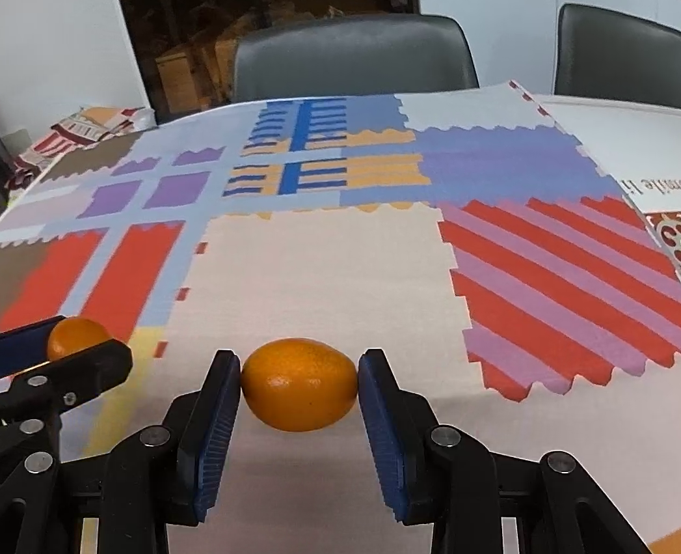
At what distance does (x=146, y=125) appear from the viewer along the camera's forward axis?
1.065 m

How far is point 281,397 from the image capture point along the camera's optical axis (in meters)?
0.116

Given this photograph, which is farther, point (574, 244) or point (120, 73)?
point (120, 73)

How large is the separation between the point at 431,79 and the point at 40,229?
22.07 inches

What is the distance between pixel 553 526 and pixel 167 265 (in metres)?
0.302

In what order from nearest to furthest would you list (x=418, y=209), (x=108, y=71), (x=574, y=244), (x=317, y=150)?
1. (x=574, y=244)
2. (x=418, y=209)
3. (x=317, y=150)
4. (x=108, y=71)

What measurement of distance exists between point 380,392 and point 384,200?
0.817 ft

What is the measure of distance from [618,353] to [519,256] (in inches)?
3.98

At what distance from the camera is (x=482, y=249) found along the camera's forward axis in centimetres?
27.6

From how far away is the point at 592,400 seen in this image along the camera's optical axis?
0.596ft

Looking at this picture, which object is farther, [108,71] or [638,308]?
[108,71]

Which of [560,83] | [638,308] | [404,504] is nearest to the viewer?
[404,504]

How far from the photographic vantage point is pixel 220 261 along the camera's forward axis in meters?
0.292

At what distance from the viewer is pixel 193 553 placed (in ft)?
0.476

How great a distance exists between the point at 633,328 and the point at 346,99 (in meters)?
0.452

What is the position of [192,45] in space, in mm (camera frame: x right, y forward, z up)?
(-460, 1063, 739)

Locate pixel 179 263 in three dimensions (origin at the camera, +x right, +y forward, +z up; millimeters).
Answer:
(-125, 295, 10)

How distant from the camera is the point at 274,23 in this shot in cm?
96.6

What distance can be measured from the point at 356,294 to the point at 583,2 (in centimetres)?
110.5

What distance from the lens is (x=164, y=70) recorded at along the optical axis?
107.0 centimetres

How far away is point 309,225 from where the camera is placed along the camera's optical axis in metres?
0.314

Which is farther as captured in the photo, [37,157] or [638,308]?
[37,157]

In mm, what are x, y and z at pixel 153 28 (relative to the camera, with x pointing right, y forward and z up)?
(-565, 973, 772)
